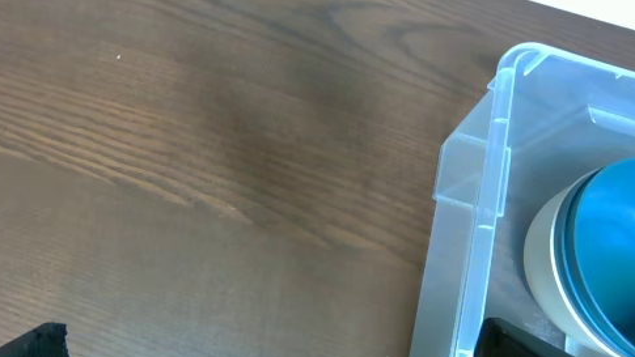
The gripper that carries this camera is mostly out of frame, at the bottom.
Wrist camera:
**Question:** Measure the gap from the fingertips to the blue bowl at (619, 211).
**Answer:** 429 mm

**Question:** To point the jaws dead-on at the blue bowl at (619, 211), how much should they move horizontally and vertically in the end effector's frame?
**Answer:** right 321 mm, down 109 mm

